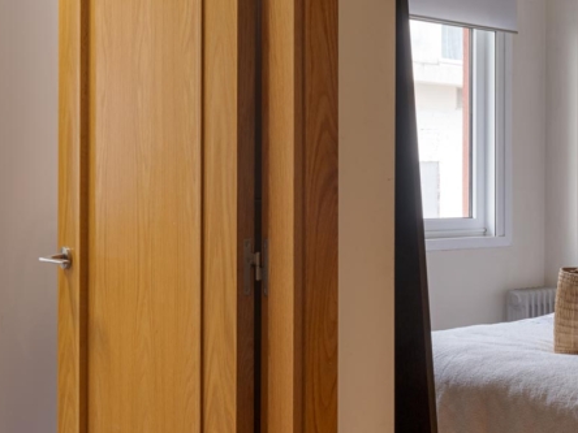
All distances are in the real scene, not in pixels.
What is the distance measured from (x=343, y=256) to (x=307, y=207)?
0.13 m

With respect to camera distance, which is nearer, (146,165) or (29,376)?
(146,165)

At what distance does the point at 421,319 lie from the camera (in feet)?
6.15

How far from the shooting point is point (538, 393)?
2.77 m

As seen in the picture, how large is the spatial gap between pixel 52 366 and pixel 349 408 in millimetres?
1296

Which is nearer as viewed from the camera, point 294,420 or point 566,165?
point 294,420

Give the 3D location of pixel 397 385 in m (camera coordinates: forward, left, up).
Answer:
(1.89, -0.23, -0.36)

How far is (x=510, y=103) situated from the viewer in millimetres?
5081

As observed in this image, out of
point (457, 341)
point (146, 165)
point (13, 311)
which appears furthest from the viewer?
point (457, 341)

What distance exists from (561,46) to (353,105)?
3847 millimetres

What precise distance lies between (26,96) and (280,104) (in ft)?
4.11

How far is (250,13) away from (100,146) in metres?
0.68

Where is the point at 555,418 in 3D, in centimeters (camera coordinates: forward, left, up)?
(270, -82, -62)

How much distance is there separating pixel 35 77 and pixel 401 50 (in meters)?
1.24

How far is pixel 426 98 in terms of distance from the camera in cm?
492

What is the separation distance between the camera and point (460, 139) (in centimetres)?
506

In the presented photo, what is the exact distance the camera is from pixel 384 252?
171 cm

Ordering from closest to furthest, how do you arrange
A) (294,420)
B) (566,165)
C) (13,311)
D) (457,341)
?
(294,420) < (13,311) < (457,341) < (566,165)

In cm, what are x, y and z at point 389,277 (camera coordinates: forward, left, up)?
(172, -20, -12)

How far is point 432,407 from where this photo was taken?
1.86 m

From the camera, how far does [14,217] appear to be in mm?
2584

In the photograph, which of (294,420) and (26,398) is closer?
(294,420)

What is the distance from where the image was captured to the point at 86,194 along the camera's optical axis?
2.24 meters
